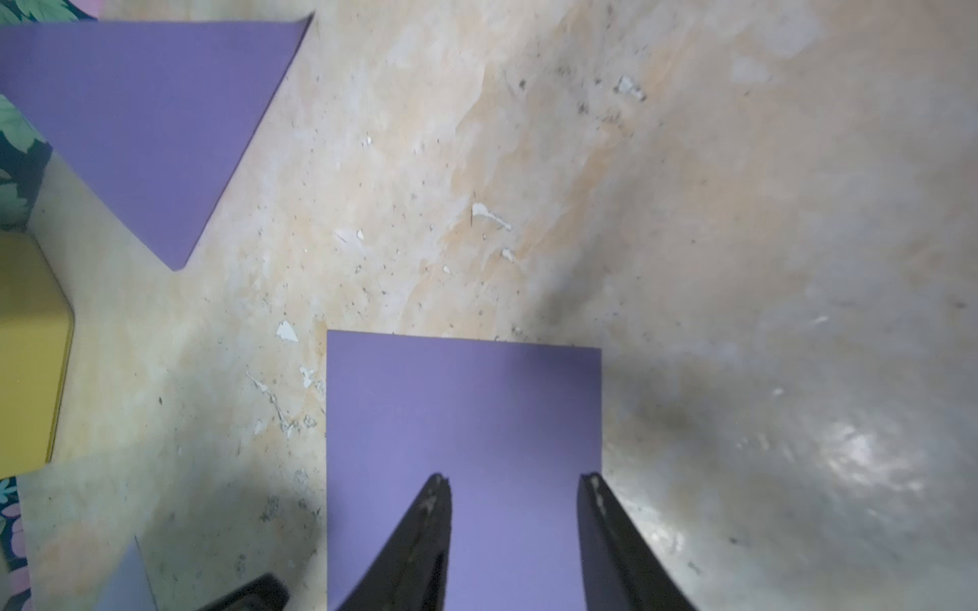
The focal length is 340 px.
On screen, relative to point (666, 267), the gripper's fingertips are lower.
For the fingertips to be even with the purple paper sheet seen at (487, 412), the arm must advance 4cm.
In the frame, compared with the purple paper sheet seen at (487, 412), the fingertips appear lower.
